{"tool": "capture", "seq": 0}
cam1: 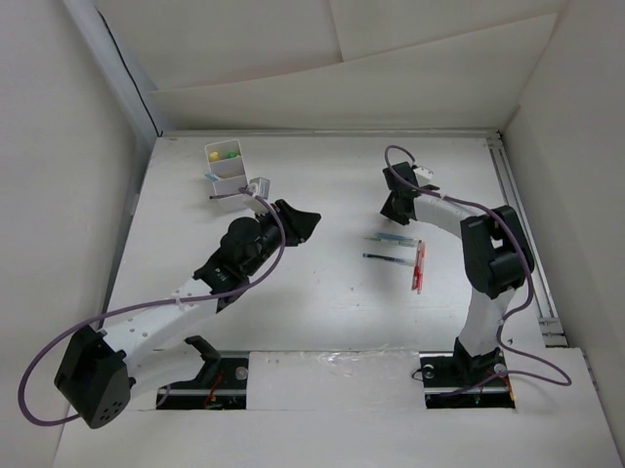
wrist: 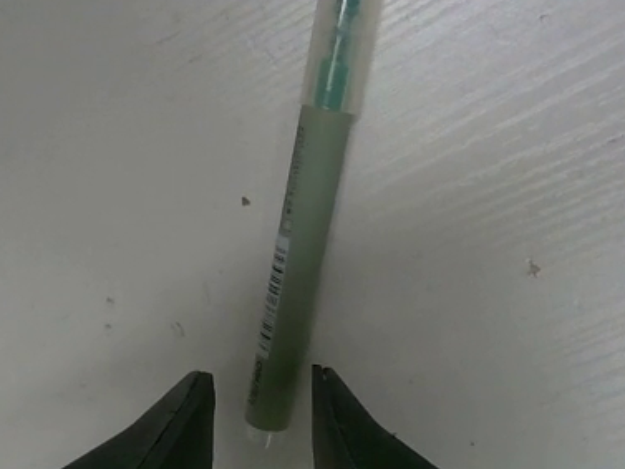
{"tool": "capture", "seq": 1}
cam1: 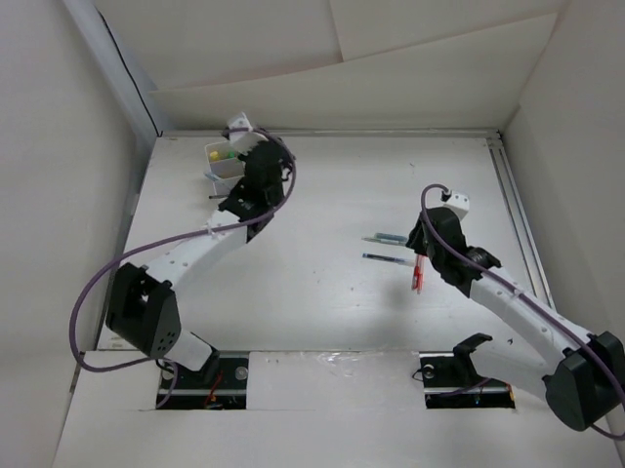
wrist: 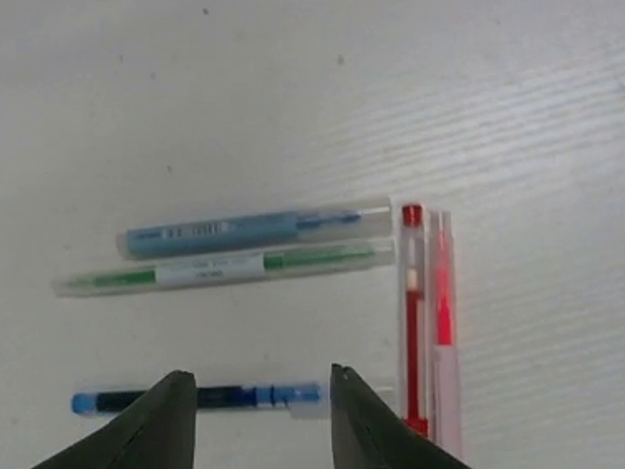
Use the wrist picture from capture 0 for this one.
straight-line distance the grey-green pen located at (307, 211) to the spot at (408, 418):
5.7cm
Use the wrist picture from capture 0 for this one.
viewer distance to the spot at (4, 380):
17.2cm
